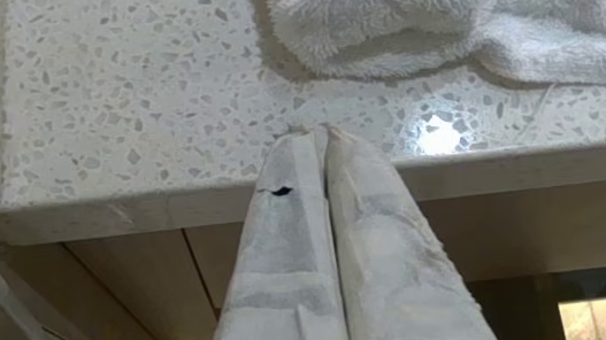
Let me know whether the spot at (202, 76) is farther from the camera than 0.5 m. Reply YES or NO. NO
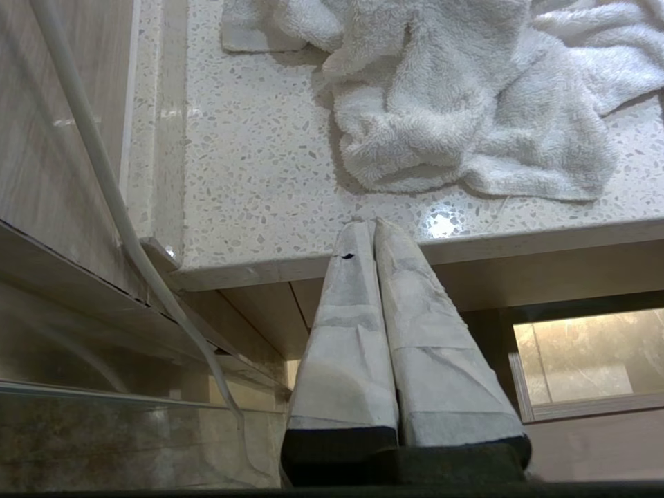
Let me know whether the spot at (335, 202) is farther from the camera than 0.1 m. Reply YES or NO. YES
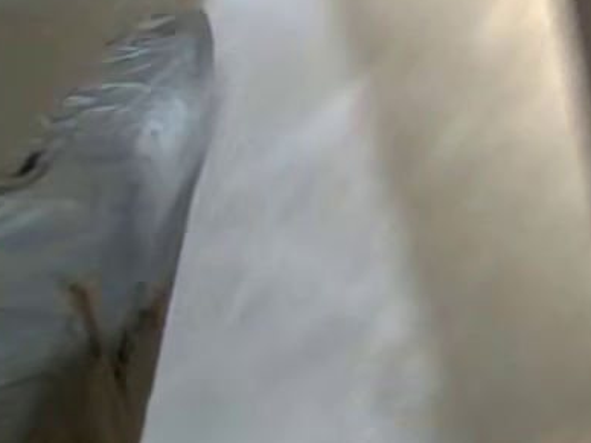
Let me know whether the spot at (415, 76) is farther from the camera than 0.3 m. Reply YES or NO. YES
